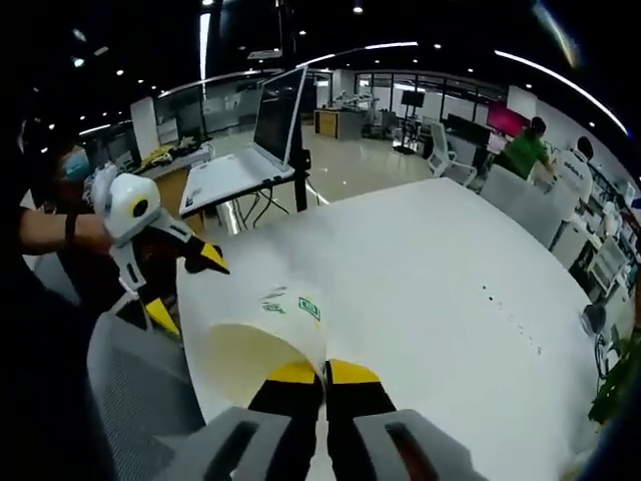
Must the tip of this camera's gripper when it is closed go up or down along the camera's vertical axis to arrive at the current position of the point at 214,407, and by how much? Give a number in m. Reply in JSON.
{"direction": "down", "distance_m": 0.168}

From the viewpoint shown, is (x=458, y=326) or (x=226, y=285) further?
(x=226, y=285)

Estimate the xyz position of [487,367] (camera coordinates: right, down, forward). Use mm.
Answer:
(297, 199, 250)

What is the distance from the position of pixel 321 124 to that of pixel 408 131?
81.68 inches

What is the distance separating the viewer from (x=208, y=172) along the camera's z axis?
0.500 m

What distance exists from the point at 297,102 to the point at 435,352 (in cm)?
51.5

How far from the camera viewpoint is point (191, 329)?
317mm

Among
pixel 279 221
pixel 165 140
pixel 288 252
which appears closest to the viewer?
pixel 288 252

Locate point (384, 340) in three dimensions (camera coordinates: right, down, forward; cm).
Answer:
(10.1, 13.7, 31.5)

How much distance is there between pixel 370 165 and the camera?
2.904 meters

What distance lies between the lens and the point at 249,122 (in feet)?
15.230

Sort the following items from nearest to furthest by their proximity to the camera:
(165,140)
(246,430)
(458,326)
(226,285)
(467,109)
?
(246,430)
(458,326)
(226,285)
(467,109)
(165,140)

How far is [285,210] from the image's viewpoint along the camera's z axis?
1.923m

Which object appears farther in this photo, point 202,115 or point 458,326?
point 202,115

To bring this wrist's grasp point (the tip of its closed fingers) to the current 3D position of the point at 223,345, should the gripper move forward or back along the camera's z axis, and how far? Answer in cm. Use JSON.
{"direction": "back", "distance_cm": 3.6}

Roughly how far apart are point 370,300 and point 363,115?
510.8 centimetres

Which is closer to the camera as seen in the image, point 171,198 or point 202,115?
point 171,198

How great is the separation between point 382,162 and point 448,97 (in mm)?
2950

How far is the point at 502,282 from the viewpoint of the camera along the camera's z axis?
0.391 m

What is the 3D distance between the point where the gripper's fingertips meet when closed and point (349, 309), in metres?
0.238

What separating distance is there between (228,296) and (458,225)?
2.192ft

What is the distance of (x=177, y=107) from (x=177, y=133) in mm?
783

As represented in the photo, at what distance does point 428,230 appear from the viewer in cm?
53.4

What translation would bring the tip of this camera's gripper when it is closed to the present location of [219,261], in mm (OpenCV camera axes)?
(-142, -50, 119)

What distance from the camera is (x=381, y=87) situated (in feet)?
13.682

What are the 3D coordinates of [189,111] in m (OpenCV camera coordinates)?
(-3.526, -3.870, 3.745)

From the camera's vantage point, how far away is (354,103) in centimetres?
402.5
